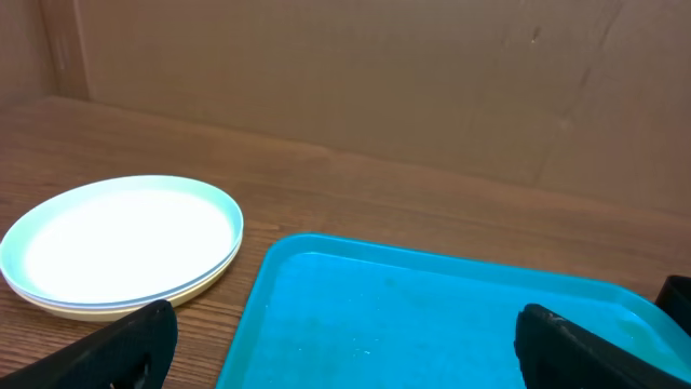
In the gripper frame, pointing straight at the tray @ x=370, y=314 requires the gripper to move down.
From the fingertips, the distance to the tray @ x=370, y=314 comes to 8.8 in.
